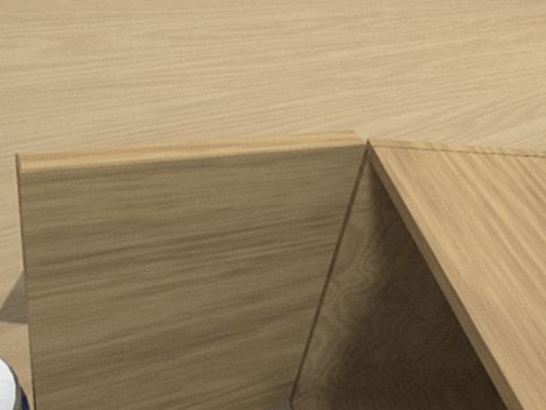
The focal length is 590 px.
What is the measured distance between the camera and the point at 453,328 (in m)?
0.430

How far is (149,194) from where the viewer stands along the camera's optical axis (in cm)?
27.7

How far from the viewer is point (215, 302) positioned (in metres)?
0.343

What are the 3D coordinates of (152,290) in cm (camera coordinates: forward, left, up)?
(31.6, 6.1, -4.4)

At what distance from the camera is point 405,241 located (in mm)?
363

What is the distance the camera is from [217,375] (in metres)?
0.388

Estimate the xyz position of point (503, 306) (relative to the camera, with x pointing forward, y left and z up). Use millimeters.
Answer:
(226, -92, -41)

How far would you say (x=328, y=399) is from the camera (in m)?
0.452

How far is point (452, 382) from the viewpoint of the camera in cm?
47.5

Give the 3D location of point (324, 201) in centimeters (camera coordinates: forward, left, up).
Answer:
(33.0, -2.9, 0.2)

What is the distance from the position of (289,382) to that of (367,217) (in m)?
0.155

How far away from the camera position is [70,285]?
292 millimetres

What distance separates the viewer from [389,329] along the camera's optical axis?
16.32 inches
